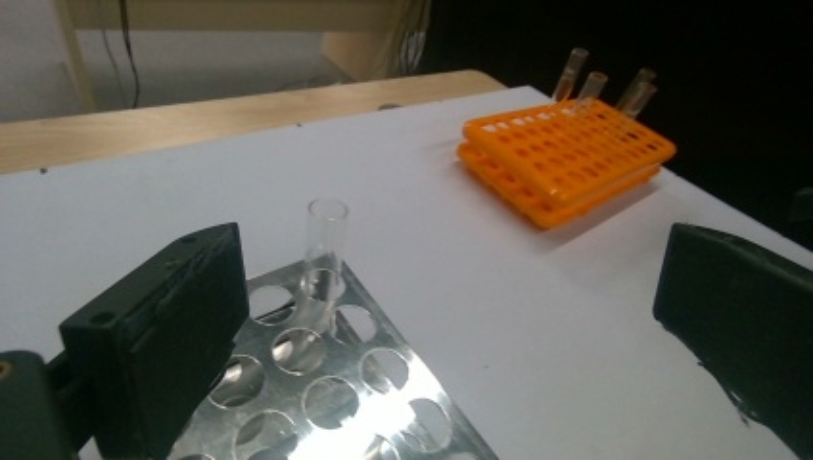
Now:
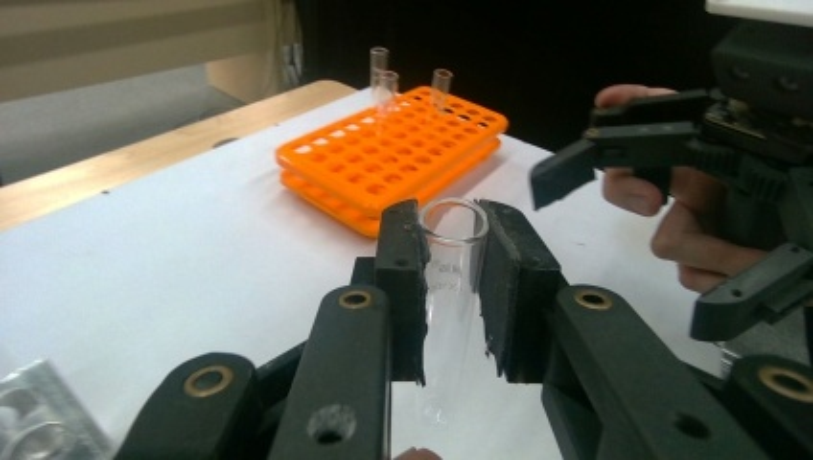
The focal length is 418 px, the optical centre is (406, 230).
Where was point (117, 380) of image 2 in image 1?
hidden
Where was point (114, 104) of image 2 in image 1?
[235, 53]
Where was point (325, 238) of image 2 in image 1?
[494, 216]
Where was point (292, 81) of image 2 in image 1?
[401, 67]
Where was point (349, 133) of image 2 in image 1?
[528, 123]
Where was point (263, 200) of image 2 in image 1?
[435, 167]
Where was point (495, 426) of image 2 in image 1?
[668, 436]
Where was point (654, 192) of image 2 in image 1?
out of view
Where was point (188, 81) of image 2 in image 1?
[303, 46]
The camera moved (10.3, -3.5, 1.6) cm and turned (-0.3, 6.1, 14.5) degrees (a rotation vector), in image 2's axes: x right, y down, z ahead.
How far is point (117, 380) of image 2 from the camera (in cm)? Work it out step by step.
In image 1: hidden, so can't triangulate
Depth by eye ≈ 24.5 cm
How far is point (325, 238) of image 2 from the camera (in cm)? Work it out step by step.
In image 1: (494, 216)
Lens distortion: small
With the camera's turn undone = (494, 216) rotated by (0.3, -6.1, -14.5) degrees = (442, 198)
Disparity in x = 442 − 325 = 117 px
Pixels from centre = 442 − 406 = 36 px
Depth = (focal length × move right − pixels from centre × move ahead) ÷ disparity = (418 × 10.3 − 36 × 1.6) ÷ 117 = (4305.4 − 57.6) ÷ 117 = 4247.8 ÷ 117 = 36.3 cm
